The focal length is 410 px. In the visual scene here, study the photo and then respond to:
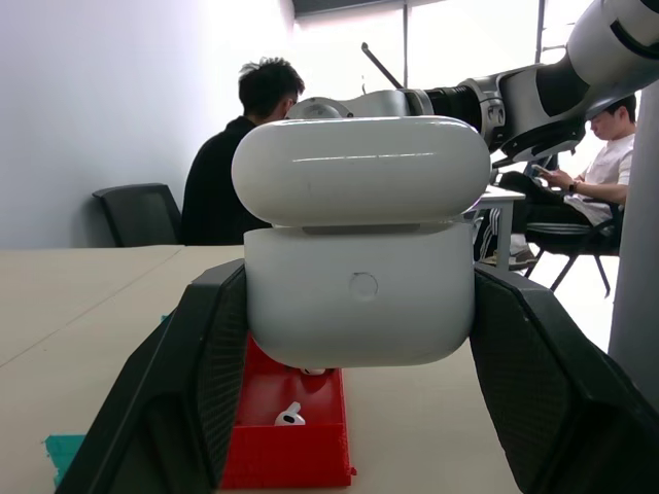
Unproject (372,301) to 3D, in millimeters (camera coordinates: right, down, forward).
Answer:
(9, 11, 84)

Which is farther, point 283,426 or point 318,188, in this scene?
point 283,426

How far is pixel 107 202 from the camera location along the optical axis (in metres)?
0.920

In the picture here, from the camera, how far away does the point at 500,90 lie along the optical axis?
329 mm

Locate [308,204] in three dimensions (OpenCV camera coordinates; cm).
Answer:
(-0.4, -0.9, 8.1)

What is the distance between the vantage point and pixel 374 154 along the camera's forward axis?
7.9cm

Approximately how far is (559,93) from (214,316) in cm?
33.6

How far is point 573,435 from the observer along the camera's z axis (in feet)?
0.197

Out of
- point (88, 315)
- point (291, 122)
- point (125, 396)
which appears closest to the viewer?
point (125, 396)

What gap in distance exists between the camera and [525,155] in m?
0.349

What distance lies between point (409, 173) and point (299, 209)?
2.3 cm

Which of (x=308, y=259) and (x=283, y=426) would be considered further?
(x=283, y=426)

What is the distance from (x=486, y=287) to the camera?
0.085 meters

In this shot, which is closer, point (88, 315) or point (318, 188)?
point (318, 188)

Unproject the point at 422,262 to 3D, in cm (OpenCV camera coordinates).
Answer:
(2.0, 0.3, 8.4)

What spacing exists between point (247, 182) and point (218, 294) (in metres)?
0.023

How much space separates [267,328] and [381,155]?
0.140 ft

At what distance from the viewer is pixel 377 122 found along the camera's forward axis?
0.082 m

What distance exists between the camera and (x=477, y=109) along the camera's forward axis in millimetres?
327

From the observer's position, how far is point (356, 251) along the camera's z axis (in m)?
0.085

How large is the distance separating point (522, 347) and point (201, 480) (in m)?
0.059

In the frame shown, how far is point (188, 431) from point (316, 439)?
15.1 centimetres

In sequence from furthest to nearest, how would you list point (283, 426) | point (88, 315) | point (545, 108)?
point (88, 315), point (545, 108), point (283, 426)
